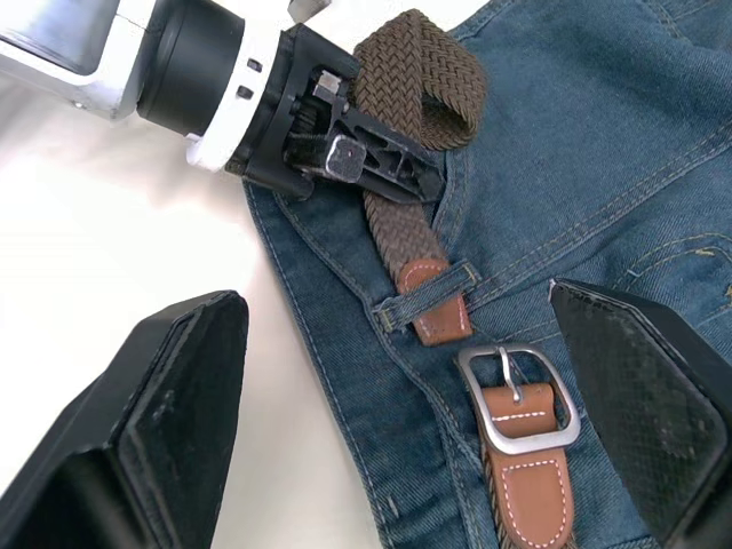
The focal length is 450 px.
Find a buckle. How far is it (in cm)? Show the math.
Pixel: (563, 437)
Edge pixels: (503, 345), (538, 449)
Size in the image = sqrt((538 - 503)^2 + (449 - 345)^2) = 110 px
Physical size: about 4.2 cm
Distance from the camera = focal length * physical size / size in the image = 450 * 4.2 / 110 = 17.2 cm
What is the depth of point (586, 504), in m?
0.179
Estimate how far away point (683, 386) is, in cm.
6.1
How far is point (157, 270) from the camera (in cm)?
23.3
